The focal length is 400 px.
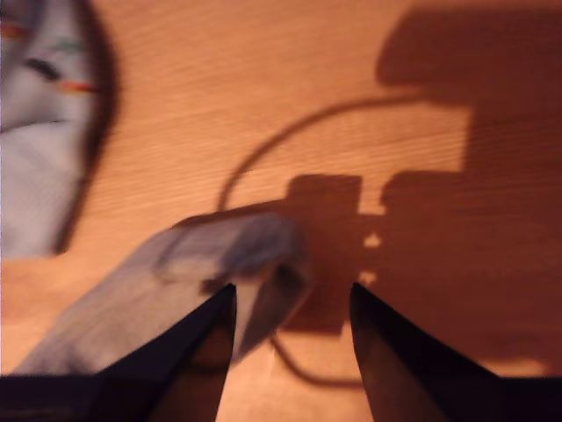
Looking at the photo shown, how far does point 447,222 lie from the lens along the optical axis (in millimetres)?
156

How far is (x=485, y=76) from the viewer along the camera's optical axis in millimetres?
153

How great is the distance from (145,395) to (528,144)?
6.05 inches

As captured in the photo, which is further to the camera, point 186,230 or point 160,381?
point 186,230

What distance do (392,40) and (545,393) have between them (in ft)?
0.455

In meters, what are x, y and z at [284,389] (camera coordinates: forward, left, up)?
(0.167, 0.001, -0.074)

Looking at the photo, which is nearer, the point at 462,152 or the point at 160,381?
the point at 160,381

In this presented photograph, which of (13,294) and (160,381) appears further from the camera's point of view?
(13,294)

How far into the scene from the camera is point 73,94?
0.516 feet

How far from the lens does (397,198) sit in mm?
159

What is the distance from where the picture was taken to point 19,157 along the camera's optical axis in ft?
0.530

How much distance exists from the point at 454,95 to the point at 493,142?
2.3 cm

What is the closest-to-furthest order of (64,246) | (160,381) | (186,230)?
(160,381) < (186,230) < (64,246)

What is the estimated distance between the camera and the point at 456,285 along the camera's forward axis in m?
0.156

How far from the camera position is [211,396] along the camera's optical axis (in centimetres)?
10.3

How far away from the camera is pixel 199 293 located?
15.9 centimetres

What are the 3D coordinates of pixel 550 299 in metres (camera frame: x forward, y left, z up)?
(0.152, -0.100, -0.033)

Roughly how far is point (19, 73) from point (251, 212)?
0.345 feet

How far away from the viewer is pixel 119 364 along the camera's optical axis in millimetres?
82

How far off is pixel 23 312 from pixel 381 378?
16.7cm

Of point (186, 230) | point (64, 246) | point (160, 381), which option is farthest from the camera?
point (64, 246)

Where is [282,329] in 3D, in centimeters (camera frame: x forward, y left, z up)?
(16.7, 0.2, -4.9)

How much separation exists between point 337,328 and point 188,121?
10.7 cm
